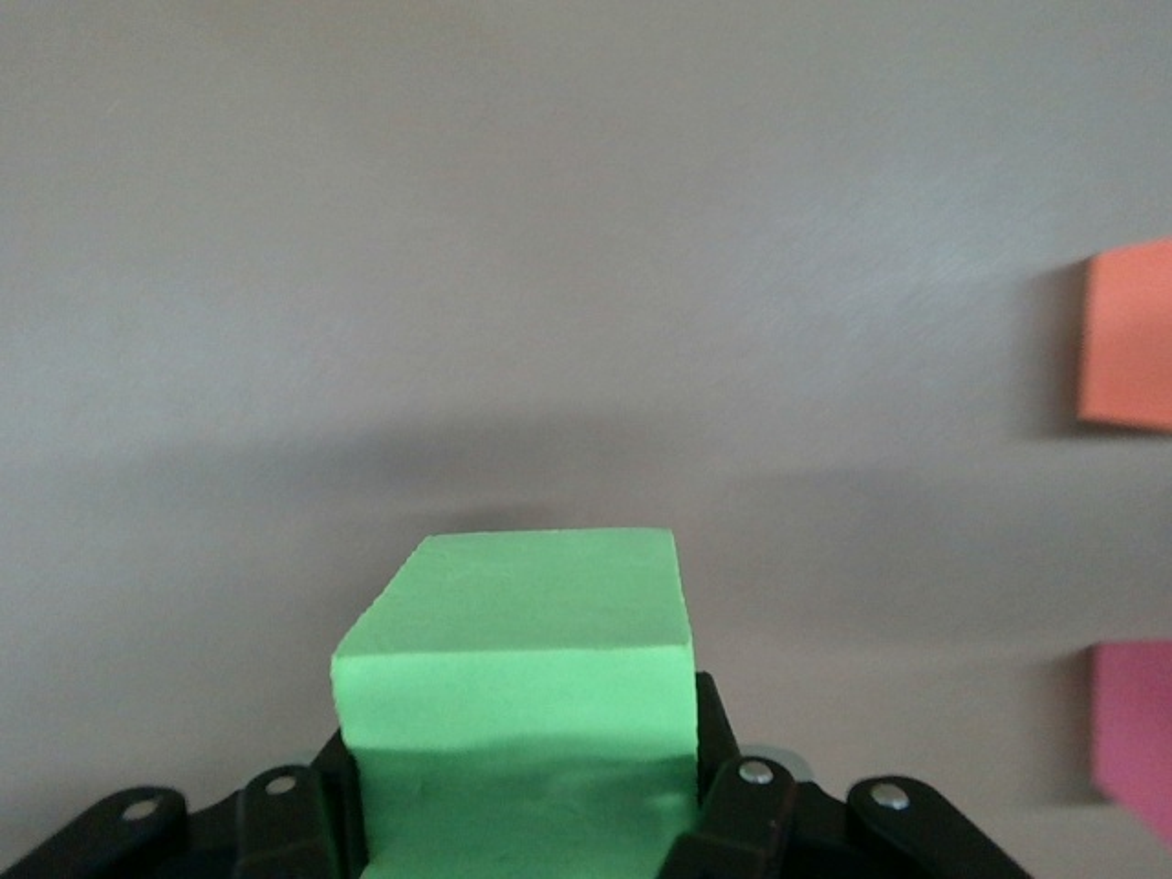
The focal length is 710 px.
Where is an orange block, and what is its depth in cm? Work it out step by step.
Pixel: (1125, 389)
Edges: (1125, 248), (1125, 423)
Apparent size = 423 - 248 = 175 px
Real size ≈ 6.2 cm
Distance from the camera = focal length × real size / apparent size = 710 × 6.2 / 175 = 25.2 cm
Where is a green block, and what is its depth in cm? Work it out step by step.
Pixel: (515, 685)
Edges: (339, 712), (694, 701)
Apparent size = √((694 - 339)² + (712 - 701)²) = 355 px
Real size ≈ 5.8 cm
Distance from the camera = focal length × real size / apparent size = 710 × 5.8 / 355 = 11.6 cm
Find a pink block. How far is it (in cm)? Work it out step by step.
Pixel: (1132, 672)
Edges: (1132, 643), (1132, 812)
Apparent size = 812 - 643 = 169 px
Real size ≈ 6.4 cm
Distance from the camera = focal length × real size / apparent size = 710 × 6.4 / 169 = 26.9 cm
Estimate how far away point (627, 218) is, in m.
0.281
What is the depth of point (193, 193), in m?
0.295
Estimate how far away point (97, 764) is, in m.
0.323
